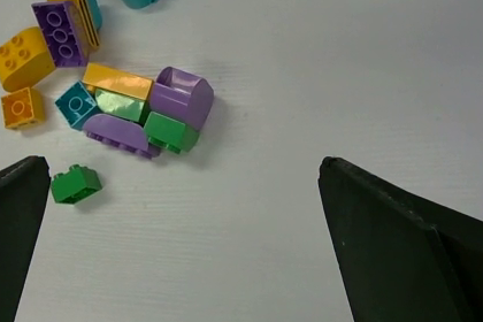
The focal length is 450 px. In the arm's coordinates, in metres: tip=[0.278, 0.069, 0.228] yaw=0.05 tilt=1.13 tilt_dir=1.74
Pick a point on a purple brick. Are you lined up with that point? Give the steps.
Purple brick: at (181, 96)
Spot straight below the gripper: (254, 199)
Error right in the image: about -0.044 m
Error up in the image: about 0.073 m
Image right, in the arm's axes = (cos(yaw), sin(yaw)) = (cos(0.05), sin(0.05)) = (0.999, 0.050)
Image up, in the arm's axes = (-sin(yaw), cos(yaw)) = (-0.050, 0.999)
Move = error right * image right + error up * image up = -0.044 * (0.999, 0.050) + 0.073 * (-0.050, 0.999) = (-0.048, 0.071) m
New position = tip + move = (0.278, 0.069) + (-0.048, 0.071) = (0.230, 0.140) m
Distance to move = sqrt((-0.048)^2 + 0.071^2) = 0.086 m
Lined up (within 0.02 m)? 0.086 >= 0.02, so no
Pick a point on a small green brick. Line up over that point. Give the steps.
Small green brick: at (166, 132)
Spot straight below the gripper: (254, 199)
Error right in the image: about -0.061 m
Error up in the image: about 0.049 m
Image right, in the arm's axes = (cos(yaw), sin(yaw)) = (cos(0.05), sin(0.05)) = (0.999, 0.050)
Image up, in the arm's axes = (-sin(yaw), cos(yaw)) = (-0.050, 0.999)
Move = error right * image right + error up * image up = -0.061 * (0.999, 0.050) + 0.049 * (-0.050, 0.999) = (-0.063, 0.046) m
New position = tip + move = (0.278, 0.069) + (-0.063, 0.046) = (0.215, 0.115) m
Distance to move = sqrt((-0.063)^2 + 0.046^2) = 0.078 m
Lined up already (within 0.02 m)? 0.078 >= 0.02, so no
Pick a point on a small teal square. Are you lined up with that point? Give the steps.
Small teal square: at (76, 104)
Spot straight below the gripper: (254, 199)
Error right in the image: about -0.154 m
Error up in the image: about 0.087 m
Image right, in the arm's axes = (cos(yaw), sin(yaw)) = (cos(0.05), sin(0.05)) = (0.999, 0.050)
Image up, in the arm's axes = (-sin(yaw), cos(yaw)) = (-0.050, 0.999)
Move = error right * image right + error up * image up = -0.154 * (0.999, 0.050) + 0.087 * (-0.050, 0.999) = (-0.158, 0.079) m
New position = tip + move = (0.278, 0.069) + (-0.158, 0.079) = (0.120, 0.148) m
Distance to move = sqrt((-0.158)^2 + 0.079^2) = 0.177 m
Lined up (within 0.02 m)? 0.177 >= 0.02, so no
